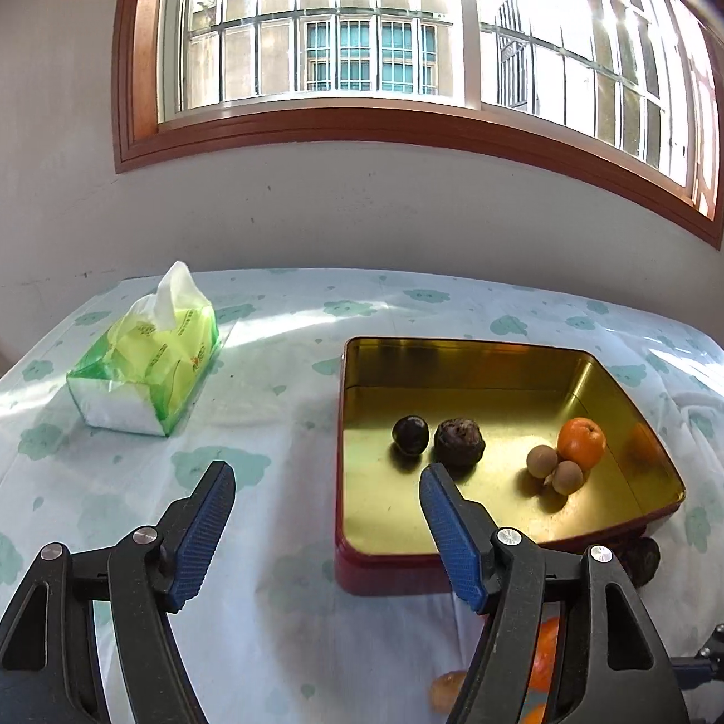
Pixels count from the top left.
**To blur out the brown fruit located at (542,461) for privacy, which half of the image should I blur, left or right?**
right

**From which side should air be blown at the brown fruit located at (542,461) to move it away from the photo's middle, right or left?**
left

